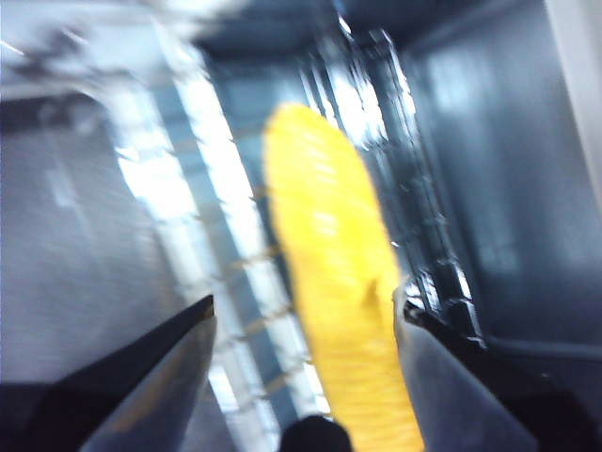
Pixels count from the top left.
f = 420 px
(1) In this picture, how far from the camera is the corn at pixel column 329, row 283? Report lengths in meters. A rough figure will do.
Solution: Estimated at 0.17 m.
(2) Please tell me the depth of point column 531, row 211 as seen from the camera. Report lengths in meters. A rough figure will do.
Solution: Depth: 0.29 m.
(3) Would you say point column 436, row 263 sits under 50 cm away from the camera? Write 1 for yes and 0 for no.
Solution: 1
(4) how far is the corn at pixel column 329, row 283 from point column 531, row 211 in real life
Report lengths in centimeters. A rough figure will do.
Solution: It comes to 19 cm.
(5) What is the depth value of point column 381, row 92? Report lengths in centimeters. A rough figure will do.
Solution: Close to 31 cm.
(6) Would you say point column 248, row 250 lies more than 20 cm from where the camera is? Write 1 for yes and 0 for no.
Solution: 1
